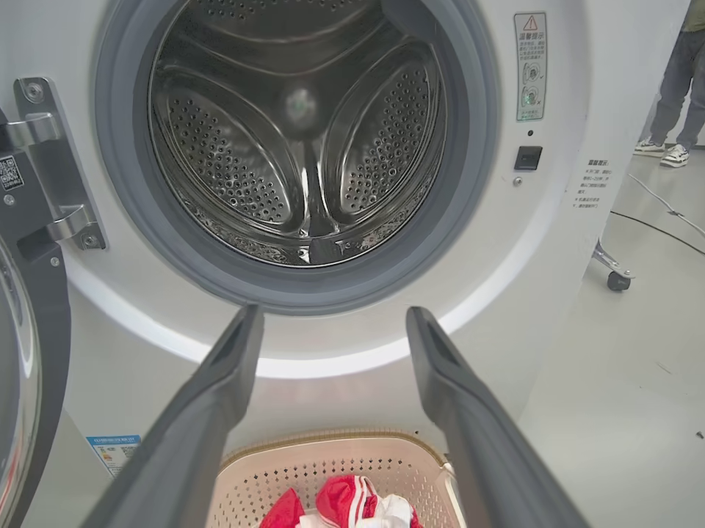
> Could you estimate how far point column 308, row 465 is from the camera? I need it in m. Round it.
0.44 metres
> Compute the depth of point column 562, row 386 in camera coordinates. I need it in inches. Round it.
28 inches
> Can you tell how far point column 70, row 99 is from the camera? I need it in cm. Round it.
25 centimetres
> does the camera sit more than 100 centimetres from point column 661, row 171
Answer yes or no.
yes
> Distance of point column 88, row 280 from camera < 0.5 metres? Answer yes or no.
yes
